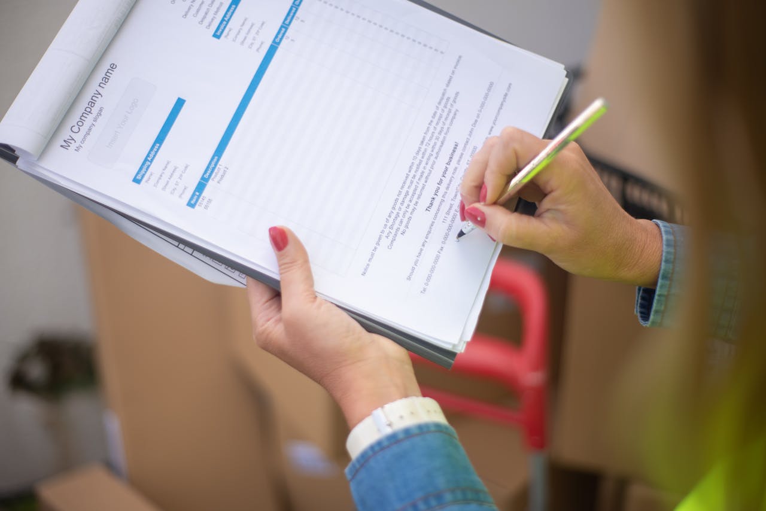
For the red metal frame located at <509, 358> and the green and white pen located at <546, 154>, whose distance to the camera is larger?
the red metal frame
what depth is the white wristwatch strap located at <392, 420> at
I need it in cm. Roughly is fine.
47 cm
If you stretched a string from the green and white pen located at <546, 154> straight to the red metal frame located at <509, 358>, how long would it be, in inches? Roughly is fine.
15 in
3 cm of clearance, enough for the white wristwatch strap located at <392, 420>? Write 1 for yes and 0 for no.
1
